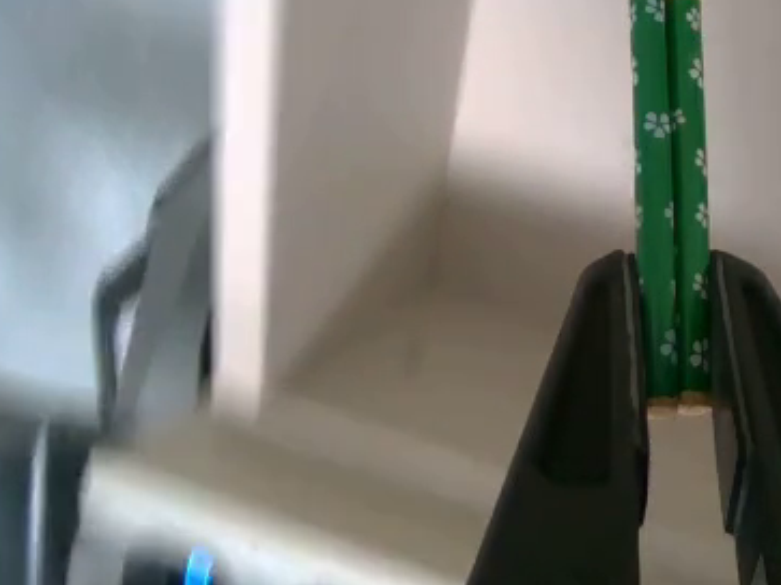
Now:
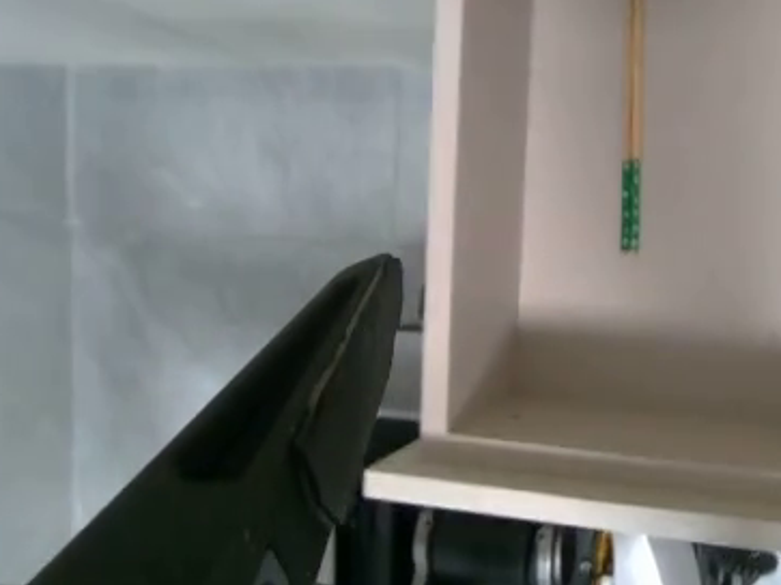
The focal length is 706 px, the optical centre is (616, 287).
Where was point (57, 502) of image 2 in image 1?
out of view
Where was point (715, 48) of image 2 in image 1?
out of view
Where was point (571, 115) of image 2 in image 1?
out of view
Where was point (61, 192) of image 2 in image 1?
out of view
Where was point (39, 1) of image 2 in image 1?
out of view
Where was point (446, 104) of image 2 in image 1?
out of view
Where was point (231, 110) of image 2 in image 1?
out of view
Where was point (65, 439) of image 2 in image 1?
out of view
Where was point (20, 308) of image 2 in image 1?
out of view
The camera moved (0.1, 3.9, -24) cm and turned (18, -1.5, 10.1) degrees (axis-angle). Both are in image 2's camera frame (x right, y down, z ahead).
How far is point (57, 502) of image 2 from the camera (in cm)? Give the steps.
Match in image 1: out of view, so can't triangulate
Estimated depth ≈ 114.4 cm
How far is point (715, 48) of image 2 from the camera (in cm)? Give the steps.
Match in image 1: out of view, so can't triangulate
Estimated depth ≈ 54.5 cm
